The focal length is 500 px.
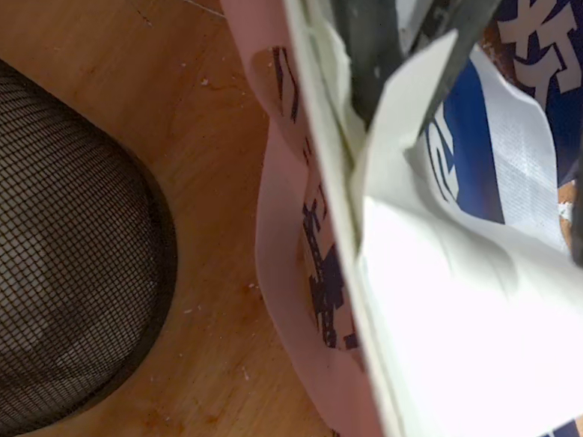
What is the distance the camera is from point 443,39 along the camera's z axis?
0.096 metres

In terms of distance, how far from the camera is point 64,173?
0.959 feet

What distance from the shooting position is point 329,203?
71 mm

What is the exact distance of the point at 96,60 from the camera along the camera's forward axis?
0.411m

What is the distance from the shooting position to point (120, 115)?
0.399 meters

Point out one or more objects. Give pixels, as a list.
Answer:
- white takeout receipt (487, 319)

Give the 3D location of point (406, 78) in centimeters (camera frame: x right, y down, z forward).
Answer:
(2.1, -2.4, 9.3)

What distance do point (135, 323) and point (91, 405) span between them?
0.206ft

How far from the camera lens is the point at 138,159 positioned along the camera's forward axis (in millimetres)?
391

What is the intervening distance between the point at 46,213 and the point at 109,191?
0.188 ft

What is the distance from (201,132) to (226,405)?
16.8cm

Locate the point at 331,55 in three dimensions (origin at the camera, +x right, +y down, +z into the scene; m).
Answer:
(0.007, -0.024, 0.084)

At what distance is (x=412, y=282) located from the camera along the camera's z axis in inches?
2.82

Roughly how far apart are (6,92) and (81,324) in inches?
4.02

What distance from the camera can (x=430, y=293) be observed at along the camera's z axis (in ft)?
0.239
